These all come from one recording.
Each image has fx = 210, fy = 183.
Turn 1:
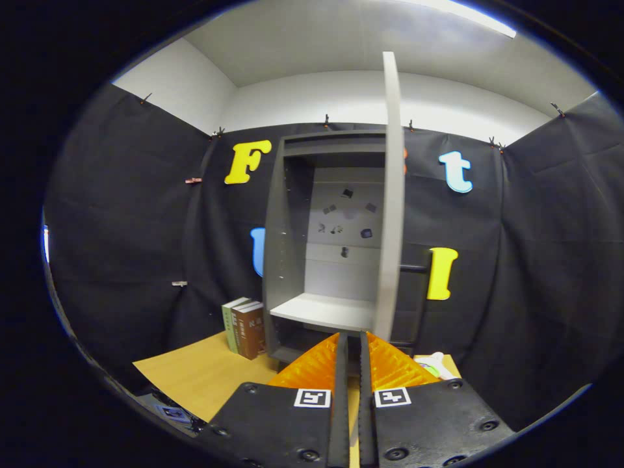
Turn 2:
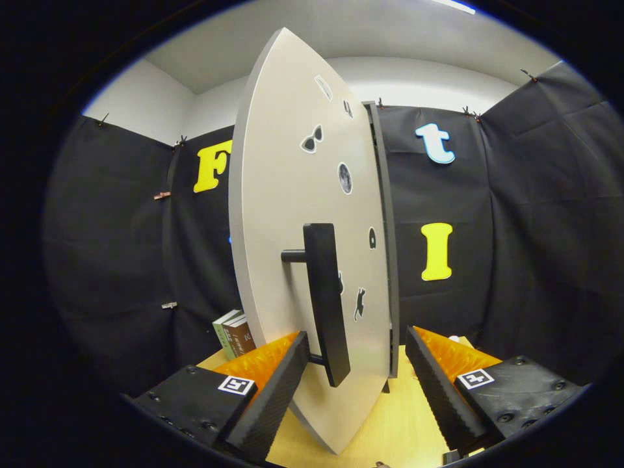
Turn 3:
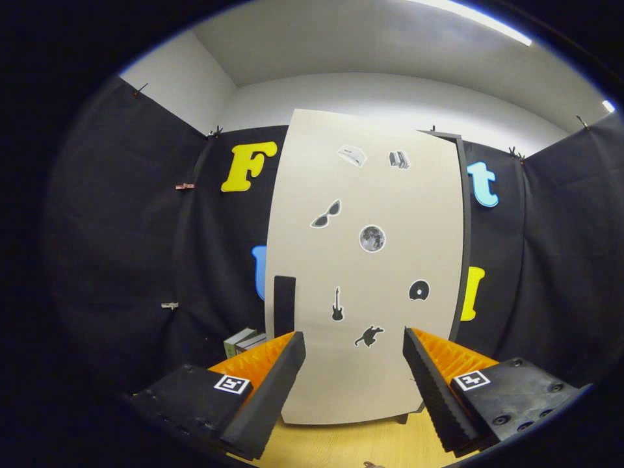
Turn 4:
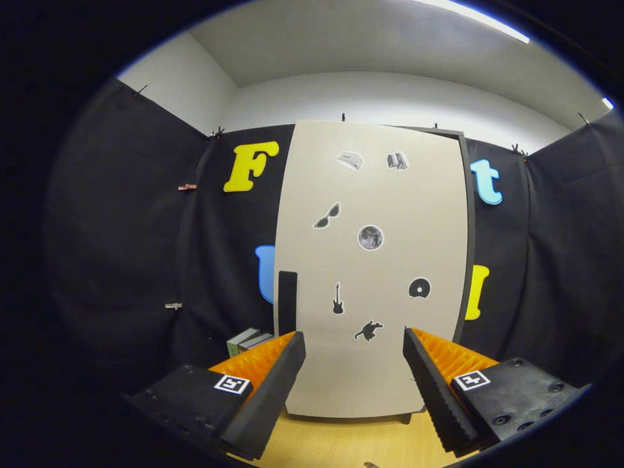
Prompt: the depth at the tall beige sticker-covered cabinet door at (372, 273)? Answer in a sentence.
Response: The camera is 13.6 inches from the tall beige sticker-covered cabinet door at (372, 273).

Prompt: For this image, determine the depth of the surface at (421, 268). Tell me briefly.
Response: It's roughly 13.2 inches from the lens.

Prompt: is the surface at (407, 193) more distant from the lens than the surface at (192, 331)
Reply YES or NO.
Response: NO

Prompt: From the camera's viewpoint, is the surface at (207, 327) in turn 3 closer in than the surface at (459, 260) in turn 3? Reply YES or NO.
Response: NO

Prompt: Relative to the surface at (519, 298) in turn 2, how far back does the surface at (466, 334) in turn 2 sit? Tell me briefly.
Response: My estimate is 8.5 inches.

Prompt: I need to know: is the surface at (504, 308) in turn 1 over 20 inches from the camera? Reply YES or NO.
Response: NO

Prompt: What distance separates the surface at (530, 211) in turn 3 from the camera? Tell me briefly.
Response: 26.1 inches, roughly.

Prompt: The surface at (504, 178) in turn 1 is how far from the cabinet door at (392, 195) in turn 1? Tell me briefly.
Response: Best guess: 13.2 inches.

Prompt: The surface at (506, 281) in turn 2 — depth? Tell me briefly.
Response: 27.8 inches from the camera.

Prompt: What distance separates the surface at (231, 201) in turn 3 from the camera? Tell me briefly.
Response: 39.9 inches or so.

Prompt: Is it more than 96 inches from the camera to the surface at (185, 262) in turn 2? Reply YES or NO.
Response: NO

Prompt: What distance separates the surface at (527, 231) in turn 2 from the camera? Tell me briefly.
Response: Somewhere near 22.7 inches.

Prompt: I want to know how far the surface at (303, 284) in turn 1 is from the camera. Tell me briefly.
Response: The depth is 10.8 inches.

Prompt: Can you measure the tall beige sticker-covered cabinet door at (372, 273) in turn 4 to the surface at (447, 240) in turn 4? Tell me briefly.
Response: Roughly 6.4 inches in a straight line.

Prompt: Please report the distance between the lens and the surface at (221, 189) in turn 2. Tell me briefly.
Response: The surface at (221, 189) in turn 2 sits about 40.6 inches away.

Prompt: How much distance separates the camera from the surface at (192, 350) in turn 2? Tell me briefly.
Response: Roughly 41.5 inches.

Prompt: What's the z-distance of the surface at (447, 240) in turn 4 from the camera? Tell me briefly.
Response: Somewhere near 13.3 inches.

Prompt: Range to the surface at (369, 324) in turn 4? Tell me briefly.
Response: Roughly 13.1 inches from the viewpoint.

